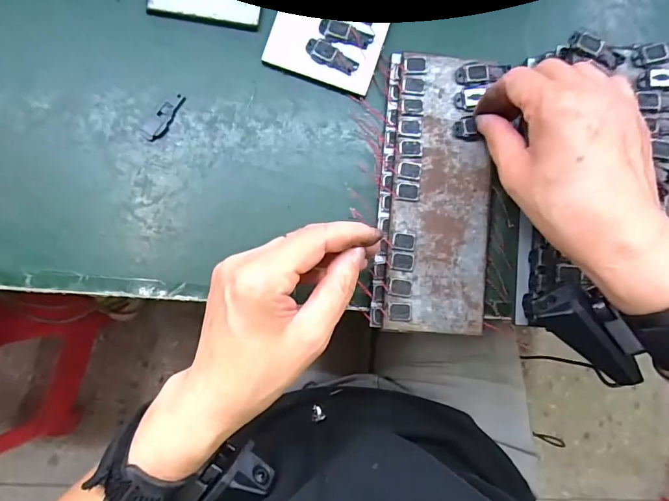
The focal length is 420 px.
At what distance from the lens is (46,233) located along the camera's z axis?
298mm

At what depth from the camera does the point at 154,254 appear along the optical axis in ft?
0.99

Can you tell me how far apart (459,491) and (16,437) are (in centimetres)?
89.8

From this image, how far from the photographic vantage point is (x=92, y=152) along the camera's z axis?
0.30 m

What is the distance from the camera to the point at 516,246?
1.031 ft

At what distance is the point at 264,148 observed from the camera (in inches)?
12.35

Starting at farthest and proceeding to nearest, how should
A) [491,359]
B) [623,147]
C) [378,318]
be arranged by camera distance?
[491,359], [378,318], [623,147]

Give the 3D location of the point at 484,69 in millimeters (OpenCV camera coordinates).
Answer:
(109, -132, 307)

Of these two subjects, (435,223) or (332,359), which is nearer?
(435,223)

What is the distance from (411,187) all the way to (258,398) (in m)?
0.17

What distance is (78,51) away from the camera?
30.8cm

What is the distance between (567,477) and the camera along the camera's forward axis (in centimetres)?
101.1

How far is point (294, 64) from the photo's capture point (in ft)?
1.02

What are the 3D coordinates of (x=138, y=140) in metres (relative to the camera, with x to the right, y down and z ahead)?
(-0.142, -0.080, 0.307)

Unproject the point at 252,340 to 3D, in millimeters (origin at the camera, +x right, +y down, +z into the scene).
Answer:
(-41, 45, 212)

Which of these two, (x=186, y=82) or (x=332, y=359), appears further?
(x=332, y=359)

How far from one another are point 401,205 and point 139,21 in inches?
9.27

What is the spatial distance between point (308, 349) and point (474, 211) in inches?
6.40

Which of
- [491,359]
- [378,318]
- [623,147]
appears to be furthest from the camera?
[491,359]

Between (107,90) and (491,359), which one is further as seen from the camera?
(491,359)

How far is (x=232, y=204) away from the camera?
309 mm

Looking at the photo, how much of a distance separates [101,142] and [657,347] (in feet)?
1.21

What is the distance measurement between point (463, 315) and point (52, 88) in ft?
1.11
